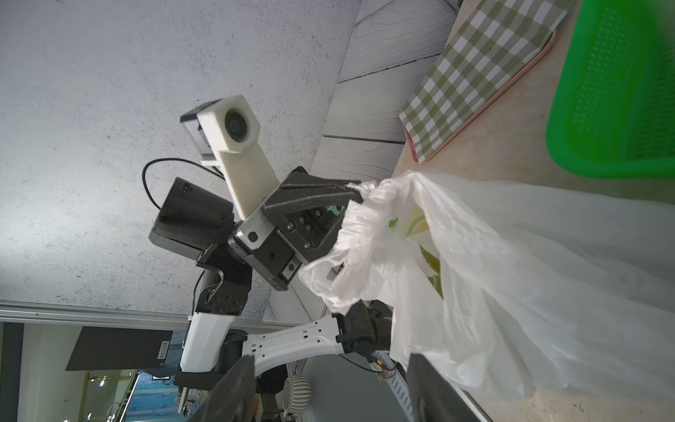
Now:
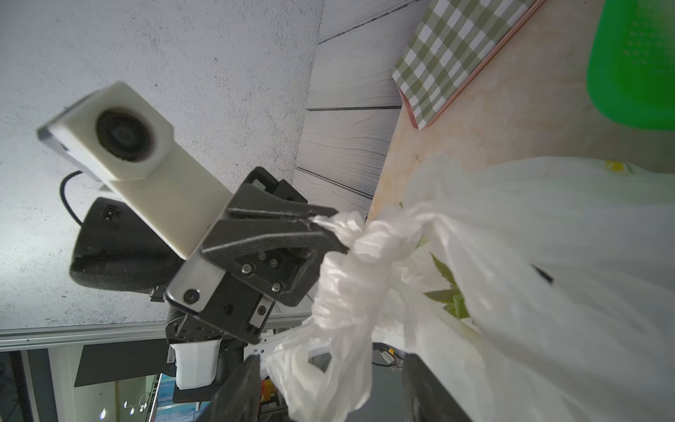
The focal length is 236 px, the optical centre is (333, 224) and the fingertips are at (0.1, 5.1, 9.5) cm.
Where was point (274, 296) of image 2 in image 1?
[304, 253]
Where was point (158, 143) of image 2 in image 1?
[250, 134]
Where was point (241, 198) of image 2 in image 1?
[292, 179]
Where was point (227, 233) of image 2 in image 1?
[284, 197]
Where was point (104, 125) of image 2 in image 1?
[228, 117]
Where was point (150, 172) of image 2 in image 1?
[243, 150]
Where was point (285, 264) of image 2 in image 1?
[315, 231]
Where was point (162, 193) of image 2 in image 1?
[242, 167]
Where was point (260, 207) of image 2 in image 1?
[309, 182]
